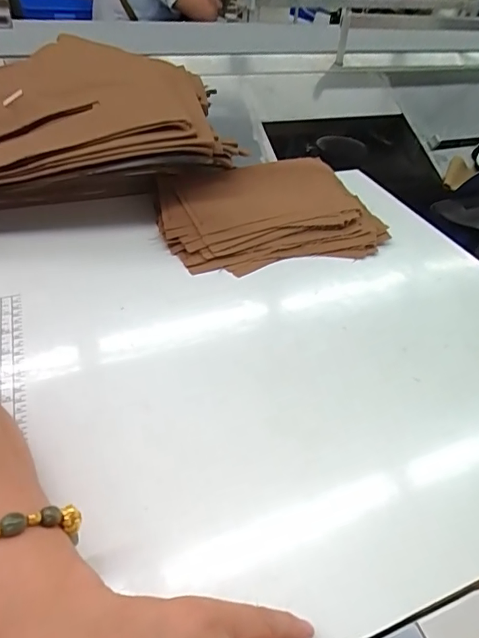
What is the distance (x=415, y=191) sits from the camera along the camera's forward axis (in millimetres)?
1526

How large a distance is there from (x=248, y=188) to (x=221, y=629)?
0.448 m

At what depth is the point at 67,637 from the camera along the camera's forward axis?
0.163 meters

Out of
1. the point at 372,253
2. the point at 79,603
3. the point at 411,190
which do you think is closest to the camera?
the point at 79,603

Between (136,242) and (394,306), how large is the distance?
0.299 meters

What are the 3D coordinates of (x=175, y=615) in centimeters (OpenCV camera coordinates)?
(-2.7, 12.7, 18.1)

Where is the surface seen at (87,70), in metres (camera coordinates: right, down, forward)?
(-0.242, -0.396, 0.695)

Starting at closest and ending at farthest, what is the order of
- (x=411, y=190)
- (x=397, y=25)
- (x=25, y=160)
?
(x=25, y=160) < (x=397, y=25) < (x=411, y=190)

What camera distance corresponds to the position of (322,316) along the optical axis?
0.497 meters

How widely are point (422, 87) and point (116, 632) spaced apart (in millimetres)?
1134

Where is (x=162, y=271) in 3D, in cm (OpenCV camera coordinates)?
(-8.0, -5.0, 45.1)

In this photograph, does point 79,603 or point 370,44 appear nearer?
point 79,603

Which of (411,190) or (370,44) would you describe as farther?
(411,190)

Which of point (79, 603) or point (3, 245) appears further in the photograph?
point (3, 245)

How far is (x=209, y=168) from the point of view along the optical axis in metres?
0.548

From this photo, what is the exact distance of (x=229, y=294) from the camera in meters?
0.462

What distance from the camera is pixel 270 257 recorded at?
0.474 meters

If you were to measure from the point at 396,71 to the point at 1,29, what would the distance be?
79.8 cm

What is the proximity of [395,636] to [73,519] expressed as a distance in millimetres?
180

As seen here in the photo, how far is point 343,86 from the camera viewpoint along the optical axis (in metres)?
0.972

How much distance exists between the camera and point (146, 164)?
20.32 inches

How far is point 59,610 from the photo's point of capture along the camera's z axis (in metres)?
0.169

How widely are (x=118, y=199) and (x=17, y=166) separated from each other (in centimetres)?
12.9
